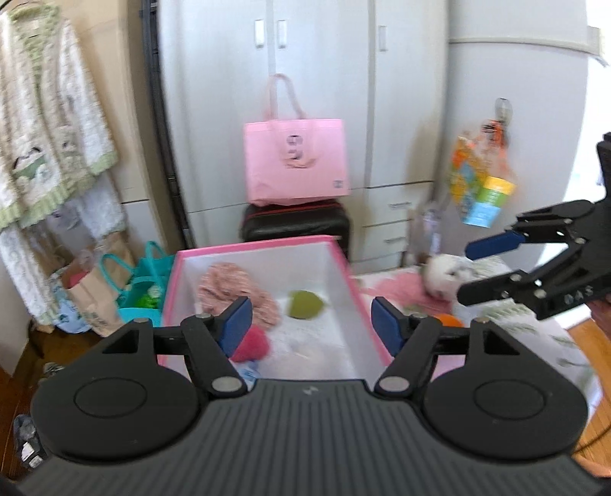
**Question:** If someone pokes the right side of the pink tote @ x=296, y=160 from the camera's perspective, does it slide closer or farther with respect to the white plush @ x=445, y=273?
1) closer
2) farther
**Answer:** 2) farther

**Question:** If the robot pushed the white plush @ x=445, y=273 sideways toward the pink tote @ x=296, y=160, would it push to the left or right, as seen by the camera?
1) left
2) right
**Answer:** 1) left

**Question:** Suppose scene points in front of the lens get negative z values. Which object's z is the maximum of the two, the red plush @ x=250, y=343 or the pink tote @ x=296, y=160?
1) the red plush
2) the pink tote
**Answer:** 1) the red plush

